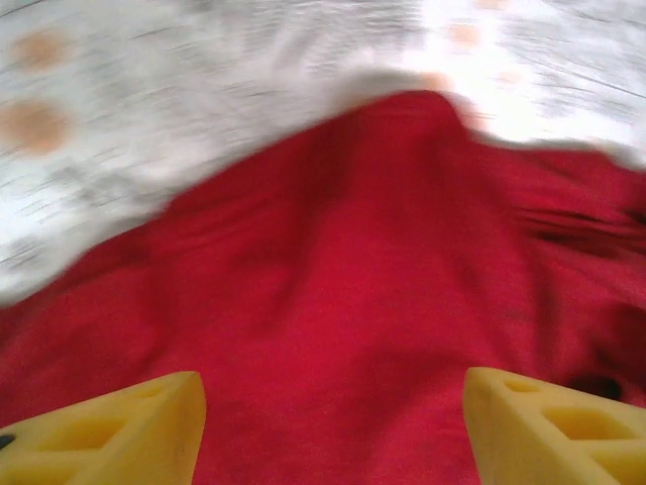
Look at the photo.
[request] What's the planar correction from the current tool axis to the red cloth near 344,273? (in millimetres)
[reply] The in-plane displacement from the gripper axis to the red cloth near 344,273 amounts to 7 mm to the right and 31 mm down.
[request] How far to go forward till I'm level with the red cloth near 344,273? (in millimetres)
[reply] About 108 mm along the axis.
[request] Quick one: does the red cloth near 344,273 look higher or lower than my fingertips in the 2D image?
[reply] The red cloth near 344,273 is higher in the 2D image.
